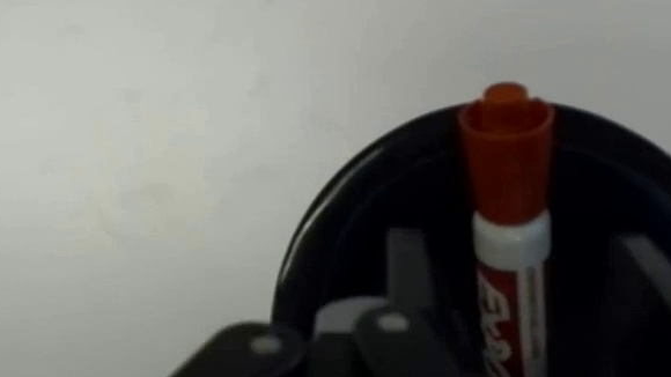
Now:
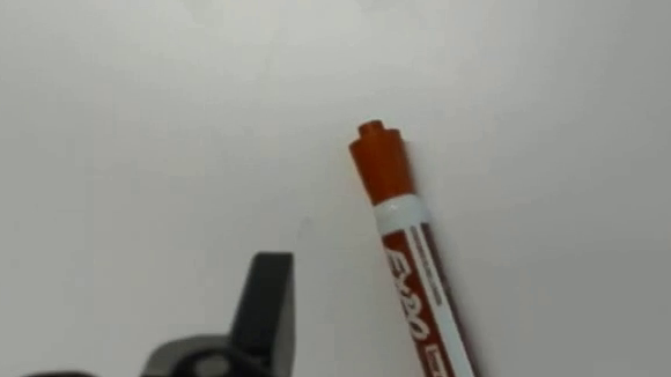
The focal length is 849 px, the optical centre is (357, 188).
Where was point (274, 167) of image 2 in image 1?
out of view
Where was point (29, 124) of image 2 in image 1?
out of view
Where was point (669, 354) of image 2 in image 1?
out of view
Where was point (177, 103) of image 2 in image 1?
out of view
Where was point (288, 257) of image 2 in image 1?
on the gripper
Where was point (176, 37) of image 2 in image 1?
out of view
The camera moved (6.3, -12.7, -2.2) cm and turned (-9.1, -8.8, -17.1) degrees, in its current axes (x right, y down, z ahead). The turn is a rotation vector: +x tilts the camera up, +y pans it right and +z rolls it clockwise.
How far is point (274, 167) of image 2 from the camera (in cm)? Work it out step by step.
Match in image 1: out of view, so can't triangulate
Depth by eye ≈ 30.4 cm
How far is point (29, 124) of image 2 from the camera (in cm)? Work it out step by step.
Match in image 1: out of view, so can't triangulate
Depth by eye ≈ 32.0 cm
